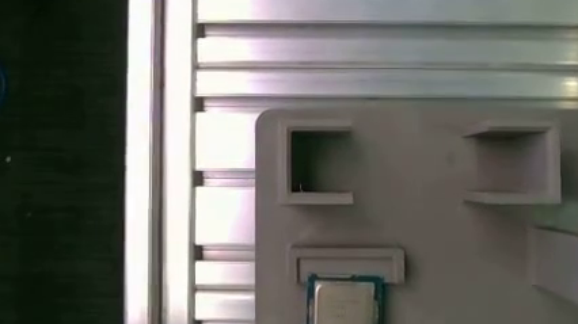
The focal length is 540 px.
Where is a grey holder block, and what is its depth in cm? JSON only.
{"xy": [517, 153], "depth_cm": 26.9}
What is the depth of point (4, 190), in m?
1.143
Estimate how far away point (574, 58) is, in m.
0.287
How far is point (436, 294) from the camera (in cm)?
27.8
